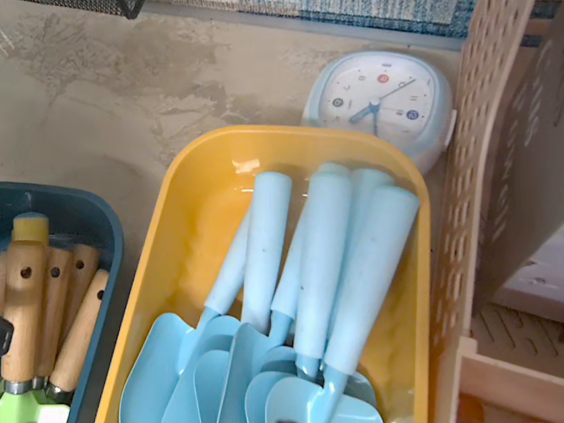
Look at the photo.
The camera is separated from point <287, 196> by 324mm.
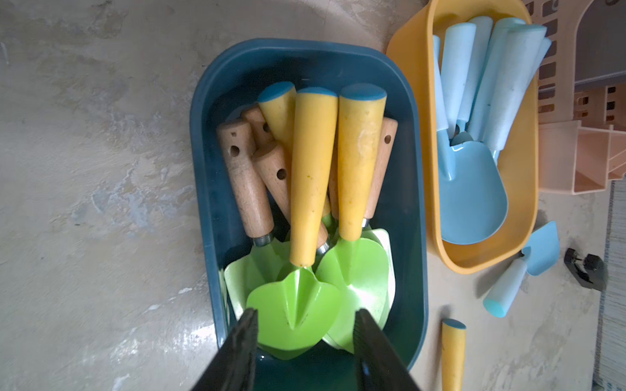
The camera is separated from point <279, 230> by 201mm.
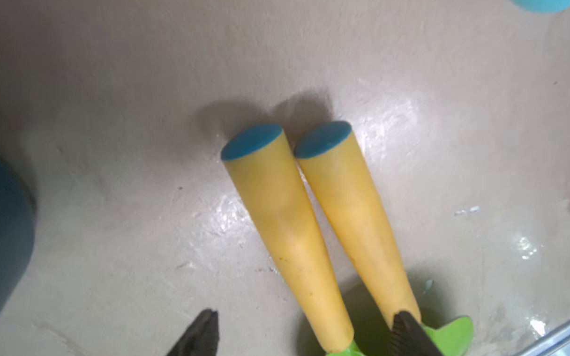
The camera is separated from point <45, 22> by 106mm.
